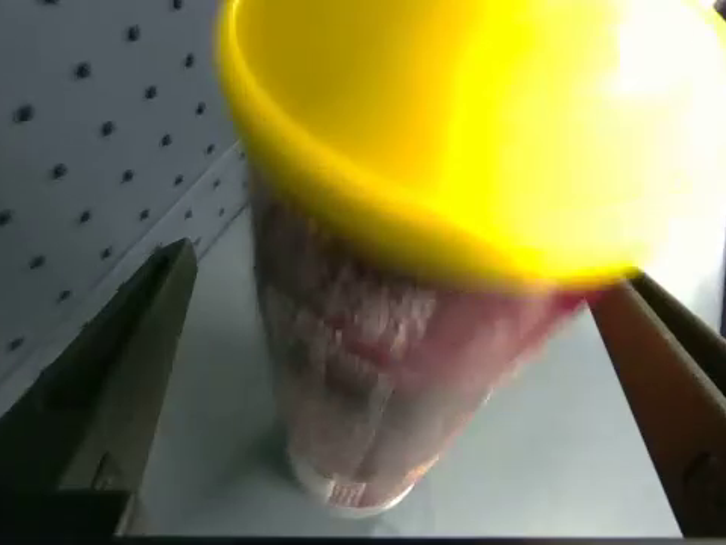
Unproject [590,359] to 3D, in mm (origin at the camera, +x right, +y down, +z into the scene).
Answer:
(126, 48, 276)

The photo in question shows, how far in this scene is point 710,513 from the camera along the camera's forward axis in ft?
0.27

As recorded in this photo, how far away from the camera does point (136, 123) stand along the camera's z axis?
0.21 m

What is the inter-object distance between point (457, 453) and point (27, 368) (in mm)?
199

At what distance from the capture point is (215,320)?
27.4 cm

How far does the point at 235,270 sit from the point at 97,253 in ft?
0.28

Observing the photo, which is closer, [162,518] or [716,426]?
[716,426]

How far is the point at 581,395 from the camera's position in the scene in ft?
0.86

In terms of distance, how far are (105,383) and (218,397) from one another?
17.7 centimetres

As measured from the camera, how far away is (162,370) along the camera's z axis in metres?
0.10

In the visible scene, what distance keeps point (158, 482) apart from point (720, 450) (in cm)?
22.2

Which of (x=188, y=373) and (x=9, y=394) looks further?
(x=188, y=373)

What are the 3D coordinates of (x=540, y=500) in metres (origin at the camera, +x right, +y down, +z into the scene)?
(0.083, 0.107, 0.232)

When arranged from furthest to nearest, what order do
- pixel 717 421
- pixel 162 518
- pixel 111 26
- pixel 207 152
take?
pixel 207 152
pixel 162 518
pixel 111 26
pixel 717 421

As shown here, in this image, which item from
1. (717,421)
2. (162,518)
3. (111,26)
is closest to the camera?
(717,421)

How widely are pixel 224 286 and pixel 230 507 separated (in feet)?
0.39

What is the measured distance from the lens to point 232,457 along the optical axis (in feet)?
0.77

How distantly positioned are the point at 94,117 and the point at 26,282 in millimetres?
70

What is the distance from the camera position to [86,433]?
0.07 metres

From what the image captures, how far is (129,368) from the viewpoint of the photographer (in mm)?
87

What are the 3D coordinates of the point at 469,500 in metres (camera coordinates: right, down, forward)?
(0.050, 0.106, 0.230)

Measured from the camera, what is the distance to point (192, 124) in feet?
0.82

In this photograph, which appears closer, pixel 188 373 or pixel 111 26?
pixel 111 26
